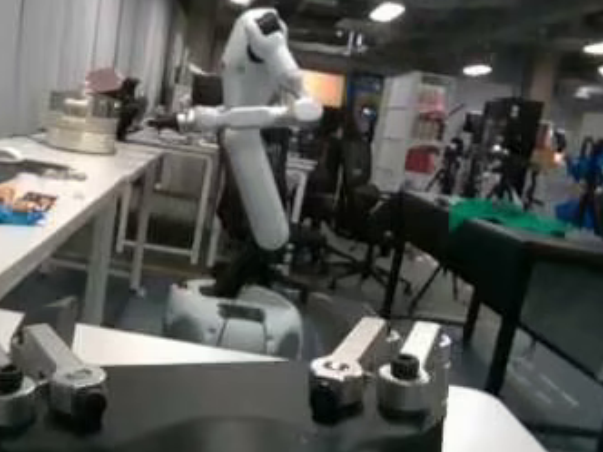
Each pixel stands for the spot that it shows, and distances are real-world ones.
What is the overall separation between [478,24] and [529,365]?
5.099 m

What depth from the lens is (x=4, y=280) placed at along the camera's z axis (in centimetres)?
75.9

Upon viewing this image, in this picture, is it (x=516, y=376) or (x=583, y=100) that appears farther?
(x=583, y=100)

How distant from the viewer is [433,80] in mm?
5271

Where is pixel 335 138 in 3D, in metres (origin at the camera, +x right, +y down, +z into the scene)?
(0.201, -0.563, 3.965)

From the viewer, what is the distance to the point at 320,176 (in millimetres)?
3990

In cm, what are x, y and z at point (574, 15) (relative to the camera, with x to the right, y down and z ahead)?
(294.4, -230.8, 705.9)

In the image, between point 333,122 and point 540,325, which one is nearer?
point 540,325

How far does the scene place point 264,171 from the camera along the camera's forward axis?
230.8cm

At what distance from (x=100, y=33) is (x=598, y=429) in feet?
18.109

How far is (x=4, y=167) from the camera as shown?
1500mm

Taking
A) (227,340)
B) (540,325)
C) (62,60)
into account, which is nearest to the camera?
(227,340)

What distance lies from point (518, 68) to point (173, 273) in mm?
5339

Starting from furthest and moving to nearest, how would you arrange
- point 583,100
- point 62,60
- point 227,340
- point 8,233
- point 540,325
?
point 583,100, point 62,60, point 540,325, point 227,340, point 8,233

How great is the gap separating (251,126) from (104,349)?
61.81 inches

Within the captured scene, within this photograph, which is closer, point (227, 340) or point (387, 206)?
point (227, 340)

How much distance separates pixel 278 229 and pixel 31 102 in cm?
299.8

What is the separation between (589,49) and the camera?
7.128 m

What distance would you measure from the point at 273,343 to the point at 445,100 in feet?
12.075

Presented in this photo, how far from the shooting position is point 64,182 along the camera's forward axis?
148.8cm

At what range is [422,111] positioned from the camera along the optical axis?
17.180ft

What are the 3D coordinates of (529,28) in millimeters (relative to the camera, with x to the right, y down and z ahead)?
(2515, -2225, 7174)

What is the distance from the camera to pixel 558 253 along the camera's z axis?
2.211 meters
